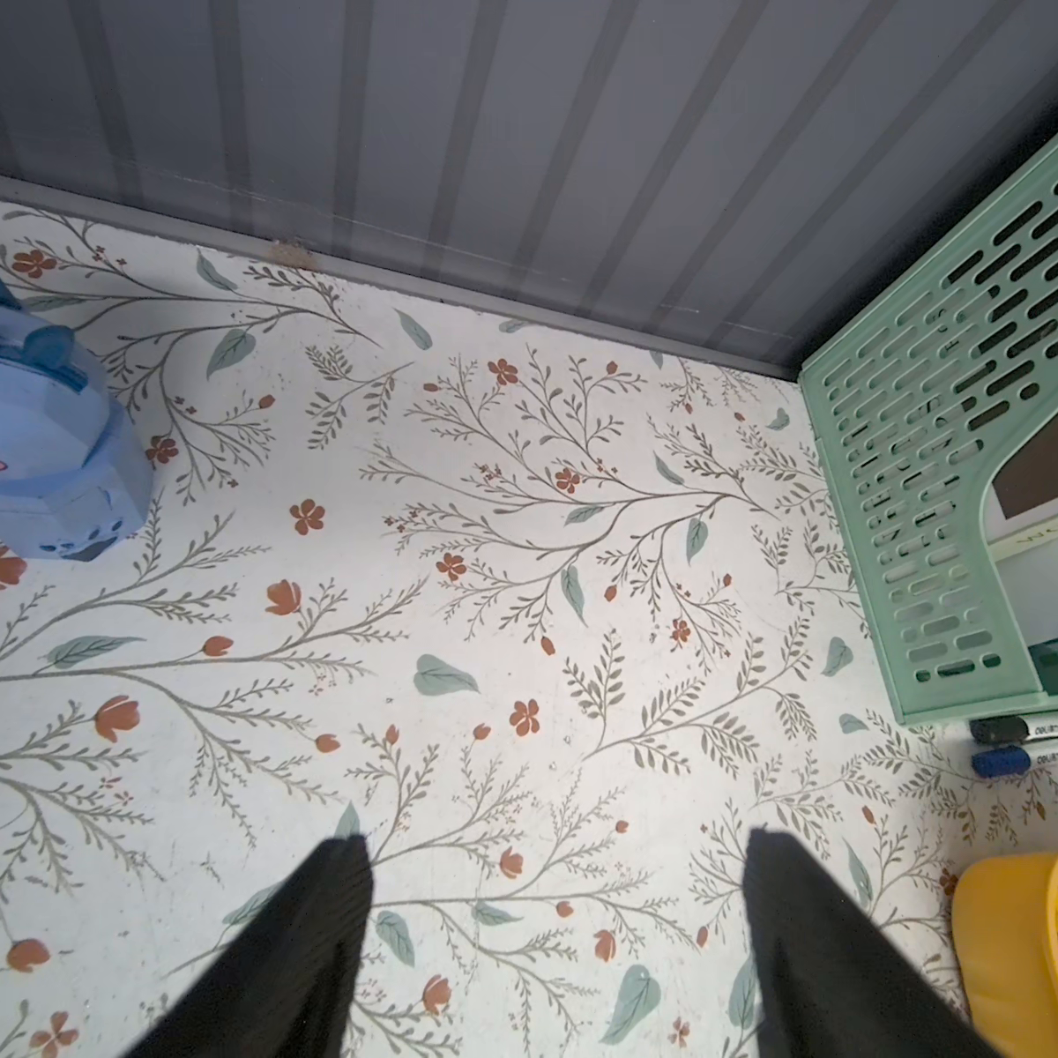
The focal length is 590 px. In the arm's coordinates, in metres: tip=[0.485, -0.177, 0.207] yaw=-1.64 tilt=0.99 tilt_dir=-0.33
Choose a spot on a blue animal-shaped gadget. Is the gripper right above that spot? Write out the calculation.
Blue animal-shaped gadget: pixel (6, 430)
Where the gripper would land: (389, 859)
Gap right in the image ≈ -0.138 m
Gap up in the image ≈ 0.107 m
Image right, in the arm's axes = (cos(yaw), sin(yaw)) = (cos(-1.64), sin(-1.64)) = (-0.069, -0.998)
Image up, in the arm's axes = (-sin(yaw), cos(yaw)) = (0.998, -0.069)
Move = gap right * image right + gap up * image up = -0.138 * (-0.069, -0.998) + 0.107 * (0.998, -0.069) = (0.116, 0.130) m
New position = tip + move = (0.485, -0.177) + (0.116, 0.130) = (0.601, -0.047) m
Distance to move = sqrt(0.116^2 + 0.130^2) = 0.174 m
Lined up (within 0.02 m)? 0.174 >= 0.02, so no
